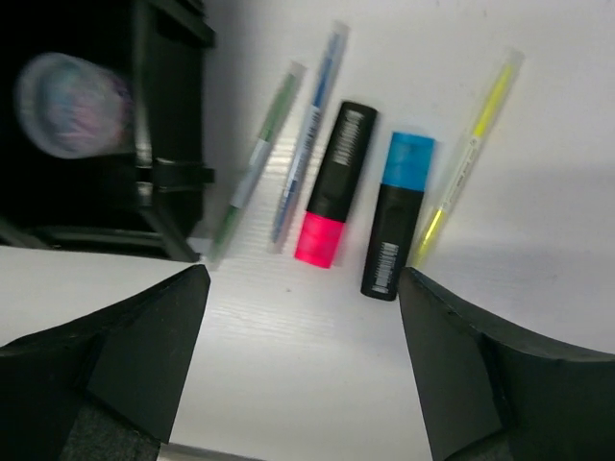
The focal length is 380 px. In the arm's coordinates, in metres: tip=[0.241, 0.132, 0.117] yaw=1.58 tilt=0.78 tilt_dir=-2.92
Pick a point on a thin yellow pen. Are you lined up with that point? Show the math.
Thin yellow pen: at (471, 148)
Where the gripper would land if lowered vertically: (338, 241)
Offset right in the image ≈ 0.080 m
Offset up in the image ≈ 0.059 m
Image right, in the arm's axes = (cos(yaw), sin(yaw)) = (cos(1.58), sin(1.58)) = (-0.009, 1.000)
Image up, in the arm's axes = (-sin(yaw), cos(yaw)) = (-1.000, -0.009)
Move = offset right * image right + offset up * image up = 0.080 * (-0.009, 1.000) + 0.059 * (-1.000, -0.009) = (-0.060, 0.079) m
Target = tip + move = (0.241, 0.132) + (-0.060, 0.079) = (0.181, 0.211) m
Distance to move = sqrt((-0.060)^2 + 0.079^2) = 0.099 m
Lined up (within 0.02 m)? 0.099 >= 0.02, so no
